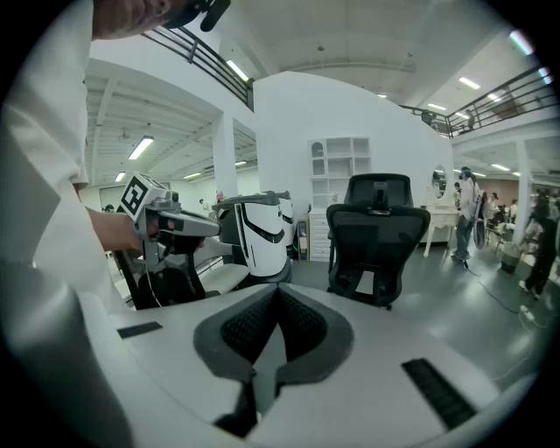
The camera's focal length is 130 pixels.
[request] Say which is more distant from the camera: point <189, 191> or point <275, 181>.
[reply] Point <189, 191> is deeper.
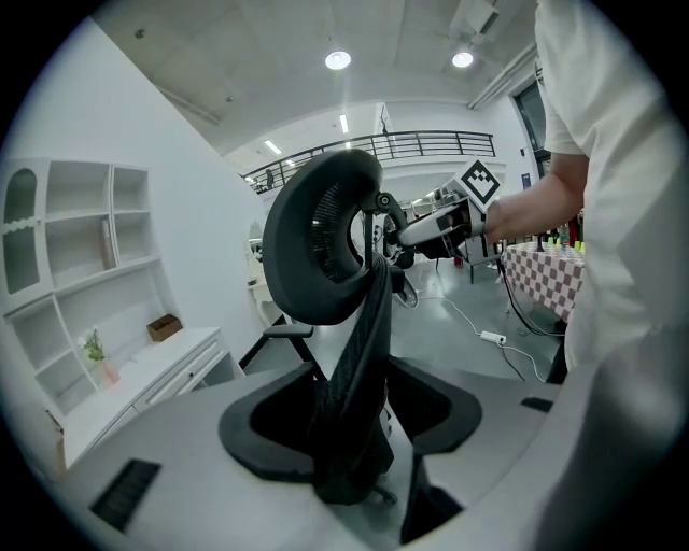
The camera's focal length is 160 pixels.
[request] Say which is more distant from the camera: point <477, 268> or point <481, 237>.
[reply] Point <477, 268> is deeper.
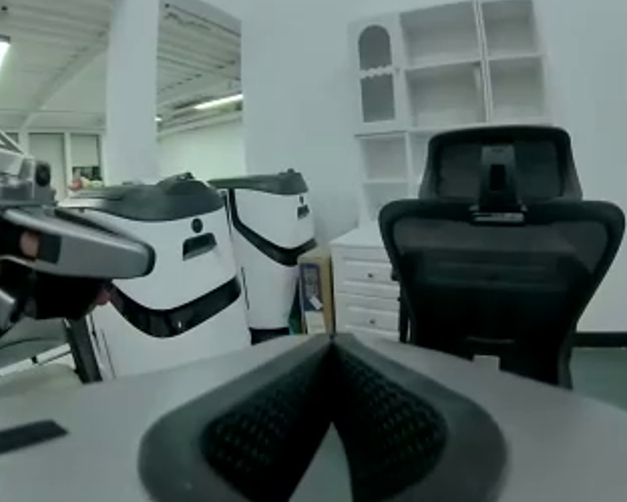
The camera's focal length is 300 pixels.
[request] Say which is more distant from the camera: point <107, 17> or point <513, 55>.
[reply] Point <107, 17> is deeper.
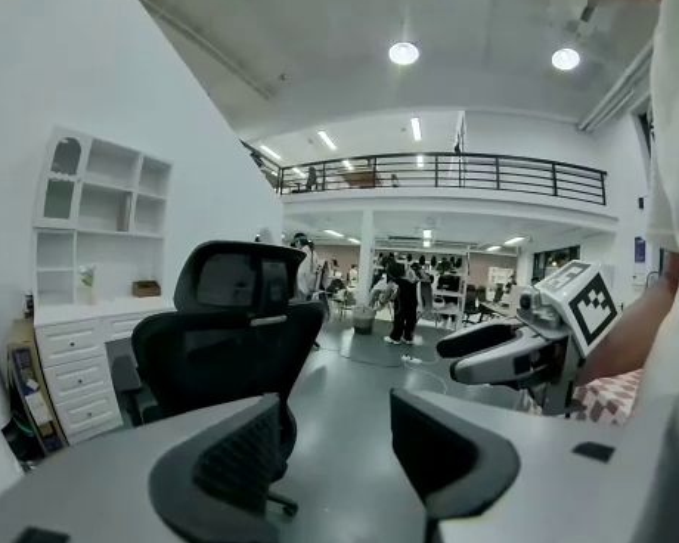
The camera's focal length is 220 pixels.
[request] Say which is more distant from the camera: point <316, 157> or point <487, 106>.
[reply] Point <316, 157> is deeper.
